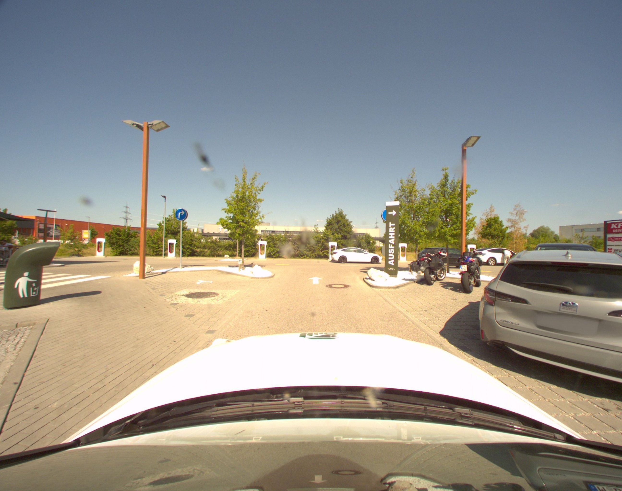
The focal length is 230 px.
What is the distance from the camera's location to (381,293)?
683cm

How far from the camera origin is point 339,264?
1871 cm

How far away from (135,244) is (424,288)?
29.0 metres

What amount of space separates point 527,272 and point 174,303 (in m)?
6.89

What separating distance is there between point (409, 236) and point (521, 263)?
8.21m

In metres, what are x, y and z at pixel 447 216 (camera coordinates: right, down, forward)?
(6.56, -1.38, 11.59)

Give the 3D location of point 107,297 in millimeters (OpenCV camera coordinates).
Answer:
(-5387, 1368, 6025)

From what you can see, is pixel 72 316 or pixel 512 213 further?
pixel 512 213

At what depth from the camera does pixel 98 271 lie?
1048 centimetres

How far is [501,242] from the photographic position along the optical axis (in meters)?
29.5

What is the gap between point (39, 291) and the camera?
4.97 metres

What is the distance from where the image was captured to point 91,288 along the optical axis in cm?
702

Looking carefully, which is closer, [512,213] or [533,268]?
[533,268]

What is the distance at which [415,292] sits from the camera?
6.92m

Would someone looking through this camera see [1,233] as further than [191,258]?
Yes

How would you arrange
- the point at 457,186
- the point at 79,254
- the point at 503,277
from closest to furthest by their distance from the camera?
the point at 503,277 → the point at 457,186 → the point at 79,254

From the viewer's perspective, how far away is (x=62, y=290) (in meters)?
6.58

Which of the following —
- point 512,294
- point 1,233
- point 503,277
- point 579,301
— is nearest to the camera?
point 579,301

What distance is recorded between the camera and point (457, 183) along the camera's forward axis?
36.2 ft

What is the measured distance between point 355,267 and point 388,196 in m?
5.22

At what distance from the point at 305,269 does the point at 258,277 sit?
12.7ft

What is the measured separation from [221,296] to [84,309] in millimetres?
2746

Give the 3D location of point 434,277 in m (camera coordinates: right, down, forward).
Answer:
(4.32, 1.19, 8.46)
